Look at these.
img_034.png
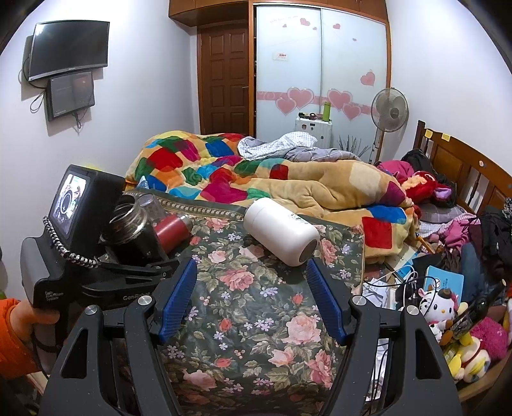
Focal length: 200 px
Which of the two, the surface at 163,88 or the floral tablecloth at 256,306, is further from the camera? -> the surface at 163,88
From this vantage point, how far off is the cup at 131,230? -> 0.165m
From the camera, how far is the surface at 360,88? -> 1.598m
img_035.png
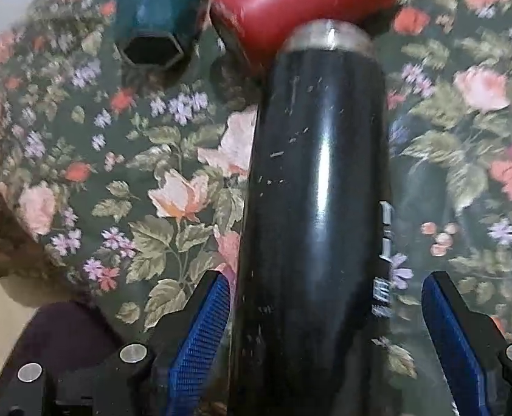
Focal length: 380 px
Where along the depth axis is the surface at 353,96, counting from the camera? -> 0.147m
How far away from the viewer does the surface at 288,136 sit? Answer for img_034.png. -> 1.086m
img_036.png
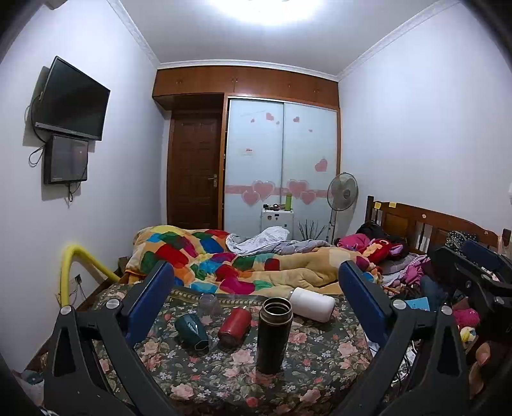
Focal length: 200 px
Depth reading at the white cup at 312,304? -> 0.509m
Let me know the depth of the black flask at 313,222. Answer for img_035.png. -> 0.127m
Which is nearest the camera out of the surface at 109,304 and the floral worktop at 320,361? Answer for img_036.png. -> the surface at 109,304
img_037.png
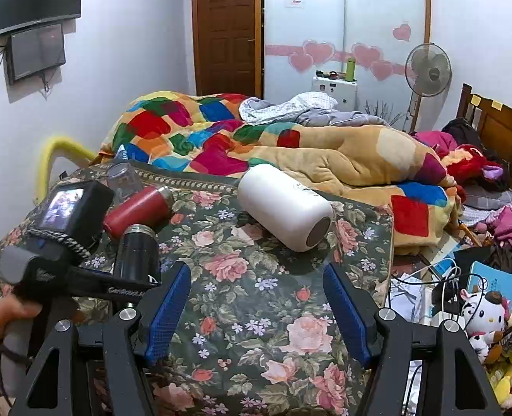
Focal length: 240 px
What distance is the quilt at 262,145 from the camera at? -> 0.832m
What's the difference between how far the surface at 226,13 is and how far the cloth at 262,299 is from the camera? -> 1.800m
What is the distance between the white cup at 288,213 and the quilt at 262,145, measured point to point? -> 0.572m
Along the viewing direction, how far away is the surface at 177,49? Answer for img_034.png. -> 1.865m
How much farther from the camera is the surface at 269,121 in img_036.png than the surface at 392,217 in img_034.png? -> 1.790m
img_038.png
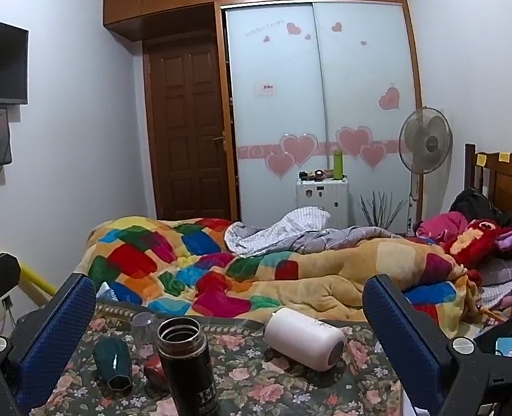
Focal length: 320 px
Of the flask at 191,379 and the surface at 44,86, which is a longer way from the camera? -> the surface at 44,86
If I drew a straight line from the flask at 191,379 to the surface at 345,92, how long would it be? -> 2.350m
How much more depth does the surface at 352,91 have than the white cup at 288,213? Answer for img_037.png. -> 1.272m
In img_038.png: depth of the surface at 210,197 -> 3.218m
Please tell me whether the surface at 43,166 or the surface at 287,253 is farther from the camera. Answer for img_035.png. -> the surface at 43,166
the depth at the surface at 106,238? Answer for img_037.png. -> 0.371m
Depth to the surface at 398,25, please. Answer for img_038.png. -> 2.090m
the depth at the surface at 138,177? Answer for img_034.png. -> 0.843m
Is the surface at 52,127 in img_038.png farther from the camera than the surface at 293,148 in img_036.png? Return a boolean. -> false
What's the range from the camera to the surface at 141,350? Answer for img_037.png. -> 0.060m
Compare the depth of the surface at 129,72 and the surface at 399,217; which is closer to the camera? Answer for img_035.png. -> the surface at 399,217
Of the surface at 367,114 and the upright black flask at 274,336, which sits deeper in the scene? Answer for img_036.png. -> the surface at 367,114
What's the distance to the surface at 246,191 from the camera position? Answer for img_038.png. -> 2.535m
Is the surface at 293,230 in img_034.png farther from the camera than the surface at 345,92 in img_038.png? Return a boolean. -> false
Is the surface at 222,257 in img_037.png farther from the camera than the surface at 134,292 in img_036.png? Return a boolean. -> true
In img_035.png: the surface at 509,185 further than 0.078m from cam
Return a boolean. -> true
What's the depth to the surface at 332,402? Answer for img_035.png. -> 0.104m
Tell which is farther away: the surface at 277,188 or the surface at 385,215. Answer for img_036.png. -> the surface at 277,188
